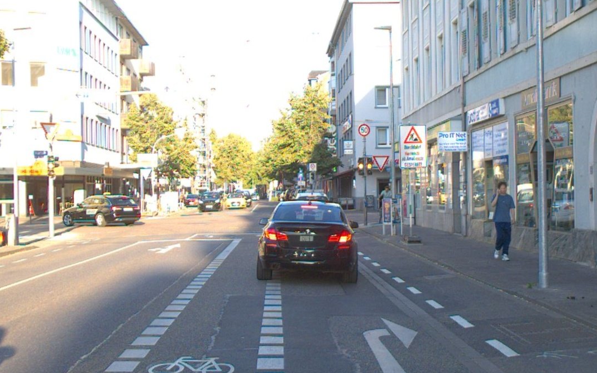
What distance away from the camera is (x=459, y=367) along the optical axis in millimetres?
8382

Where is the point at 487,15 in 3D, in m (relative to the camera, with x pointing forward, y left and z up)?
(25.78, -5.43, 4.69)

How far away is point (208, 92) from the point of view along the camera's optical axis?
39456 mm

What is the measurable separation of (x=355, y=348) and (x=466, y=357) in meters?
1.18

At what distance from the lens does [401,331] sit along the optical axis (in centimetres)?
1066

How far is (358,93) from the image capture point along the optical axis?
237 feet

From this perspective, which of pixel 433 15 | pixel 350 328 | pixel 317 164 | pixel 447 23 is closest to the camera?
pixel 350 328

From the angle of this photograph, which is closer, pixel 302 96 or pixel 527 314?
pixel 527 314

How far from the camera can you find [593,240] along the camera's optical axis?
1757 cm

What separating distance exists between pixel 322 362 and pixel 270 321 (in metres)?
2.96

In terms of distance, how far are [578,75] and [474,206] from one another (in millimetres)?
10773

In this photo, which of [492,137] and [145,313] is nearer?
[145,313]

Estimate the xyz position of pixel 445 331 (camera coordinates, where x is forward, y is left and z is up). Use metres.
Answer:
(10.80, -1.77, -1.67)

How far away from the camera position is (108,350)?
9.28m

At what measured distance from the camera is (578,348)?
8.83 m

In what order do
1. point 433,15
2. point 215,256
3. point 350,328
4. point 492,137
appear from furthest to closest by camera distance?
point 433,15
point 492,137
point 215,256
point 350,328

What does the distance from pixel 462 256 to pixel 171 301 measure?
31.7 feet

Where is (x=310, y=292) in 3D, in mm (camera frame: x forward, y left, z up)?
(15096, -207, -1696)

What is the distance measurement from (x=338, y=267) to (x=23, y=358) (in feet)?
25.2

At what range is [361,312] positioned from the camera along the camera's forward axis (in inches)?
488

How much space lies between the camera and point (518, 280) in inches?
611

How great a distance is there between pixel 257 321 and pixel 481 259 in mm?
9772

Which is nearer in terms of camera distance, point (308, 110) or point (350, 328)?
point (350, 328)
